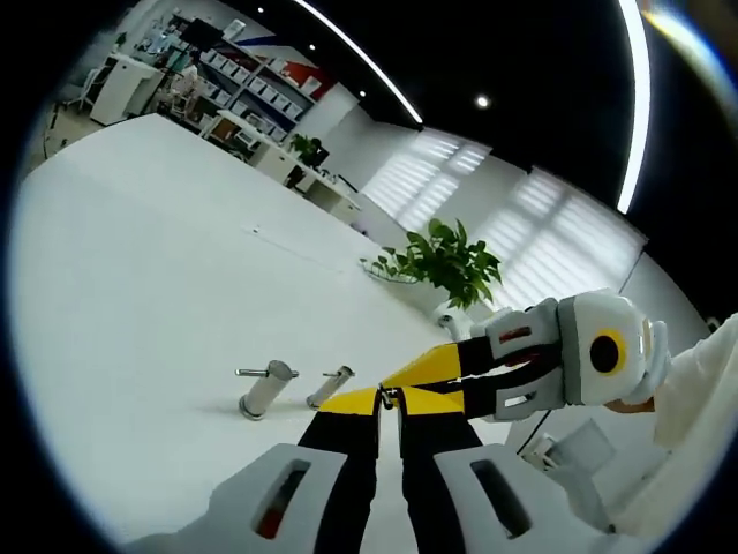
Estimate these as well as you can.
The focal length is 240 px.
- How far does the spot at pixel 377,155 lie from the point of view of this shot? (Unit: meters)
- Estimated at 4.570 m.
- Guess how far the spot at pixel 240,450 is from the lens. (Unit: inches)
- The camera is 5.0 in from the spot at pixel 240,450.
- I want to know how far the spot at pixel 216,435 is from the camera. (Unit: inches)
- Its depth is about 4.8 in.
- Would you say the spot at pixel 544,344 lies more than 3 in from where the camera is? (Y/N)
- Y
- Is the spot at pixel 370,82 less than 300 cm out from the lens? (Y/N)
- N
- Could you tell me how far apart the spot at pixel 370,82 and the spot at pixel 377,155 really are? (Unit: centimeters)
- Roughly 178.8 cm.
